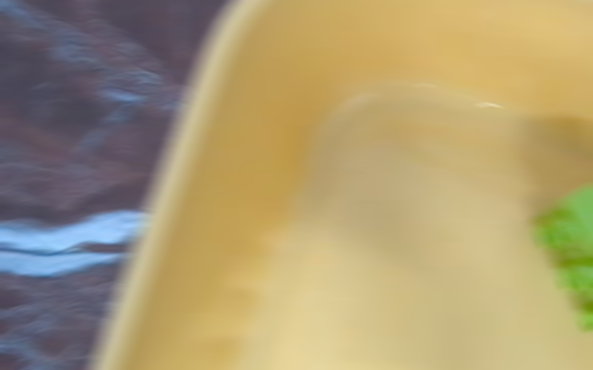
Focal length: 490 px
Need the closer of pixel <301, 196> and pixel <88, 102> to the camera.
Closer: pixel <301, 196>
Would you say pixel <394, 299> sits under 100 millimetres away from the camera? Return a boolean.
false
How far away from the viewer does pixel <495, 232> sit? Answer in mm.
The depth is 167 millimetres.
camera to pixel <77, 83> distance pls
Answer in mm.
219 millimetres.
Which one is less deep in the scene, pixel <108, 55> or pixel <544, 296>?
Closer: pixel <544, 296>
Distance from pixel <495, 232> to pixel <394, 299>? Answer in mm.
I'd say 43 millimetres.
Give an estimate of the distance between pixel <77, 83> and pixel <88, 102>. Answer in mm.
roughly 7 millimetres
